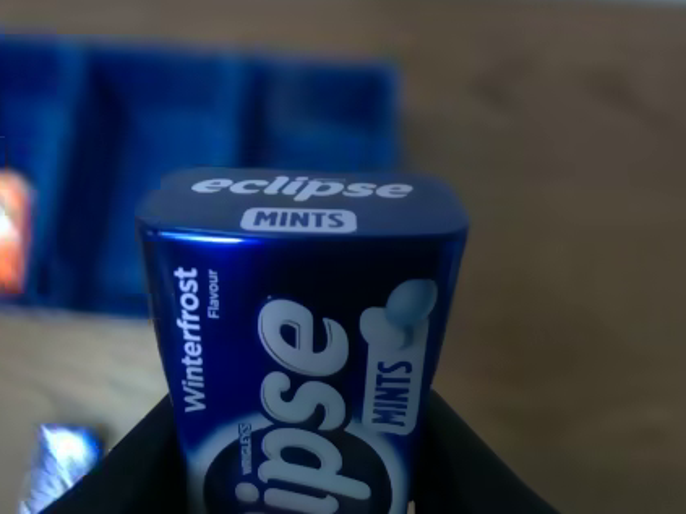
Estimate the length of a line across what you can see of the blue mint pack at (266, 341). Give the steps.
True size: about 3.2 cm
Edge pixels: (159, 341), (441, 341)
Size in pixels = 441 - 159 = 282 px
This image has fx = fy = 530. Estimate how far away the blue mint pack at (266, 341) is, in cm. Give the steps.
Distance from the camera = focal length * true size / size in pixels = 530 * 3.2 / 282 = 6.0 cm
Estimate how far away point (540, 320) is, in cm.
36.0
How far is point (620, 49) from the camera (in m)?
0.408
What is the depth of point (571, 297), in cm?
36.4
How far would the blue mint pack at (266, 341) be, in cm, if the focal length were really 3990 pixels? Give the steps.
Distance from the camera = focal length * true size / size in pixels = 3990 * 3.2 / 282 = 45.3 cm
